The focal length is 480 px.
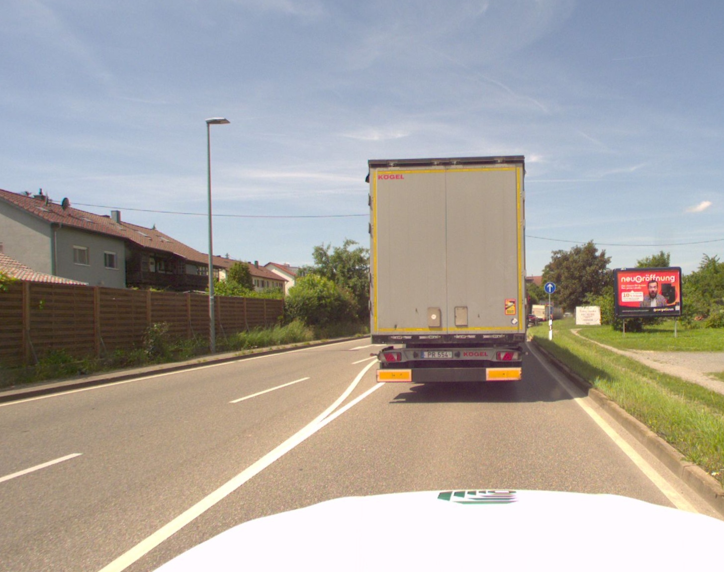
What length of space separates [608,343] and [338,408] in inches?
799

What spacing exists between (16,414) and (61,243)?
32.6m

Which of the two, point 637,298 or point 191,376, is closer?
point 191,376

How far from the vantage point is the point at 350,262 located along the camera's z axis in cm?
3350

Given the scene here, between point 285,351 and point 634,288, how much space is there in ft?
63.2

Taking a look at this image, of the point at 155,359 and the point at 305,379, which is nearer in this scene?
the point at 305,379

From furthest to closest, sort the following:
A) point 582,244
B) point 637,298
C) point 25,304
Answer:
1. point 582,244
2. point 637,298
3. point 25,304

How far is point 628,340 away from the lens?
76.9ft

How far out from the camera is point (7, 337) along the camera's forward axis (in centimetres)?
1188

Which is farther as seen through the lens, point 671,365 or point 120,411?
point 671,365

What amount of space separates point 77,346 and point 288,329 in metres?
10.1

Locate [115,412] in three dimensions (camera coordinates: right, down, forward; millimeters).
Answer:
(-3641, 1942, 8412)

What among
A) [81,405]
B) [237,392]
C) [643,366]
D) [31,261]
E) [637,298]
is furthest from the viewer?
[31,261]

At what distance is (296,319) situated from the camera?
24.5 m

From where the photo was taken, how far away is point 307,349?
20.3 meters

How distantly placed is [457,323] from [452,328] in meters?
0.28

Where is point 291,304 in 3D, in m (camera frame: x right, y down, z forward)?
(-3.15, 0.95, 25.04)

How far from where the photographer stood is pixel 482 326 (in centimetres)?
756

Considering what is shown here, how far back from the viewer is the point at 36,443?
21.9 ft

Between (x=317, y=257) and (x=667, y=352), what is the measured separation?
75.5 feet

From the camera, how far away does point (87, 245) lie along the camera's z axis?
1576 inches

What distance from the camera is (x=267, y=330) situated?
23220 mm

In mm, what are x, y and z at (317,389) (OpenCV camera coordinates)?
(-756, 1999, 9738)
